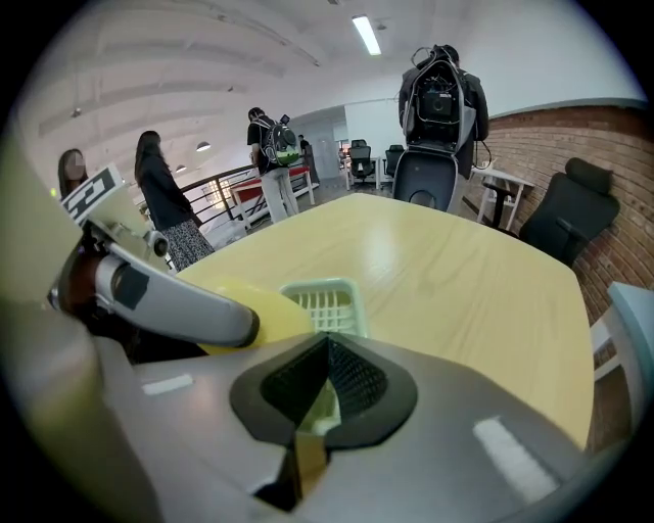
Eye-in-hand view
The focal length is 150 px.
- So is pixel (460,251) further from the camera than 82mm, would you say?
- Yes
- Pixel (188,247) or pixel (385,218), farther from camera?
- Pixel (188,247)
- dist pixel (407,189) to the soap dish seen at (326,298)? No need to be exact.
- Roughly 802mm
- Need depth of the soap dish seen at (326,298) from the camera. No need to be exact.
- Roughly 150mm
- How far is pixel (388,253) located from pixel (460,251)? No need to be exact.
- Roughly 115mm
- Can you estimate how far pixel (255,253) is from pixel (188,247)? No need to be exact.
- Roughly 1292mm
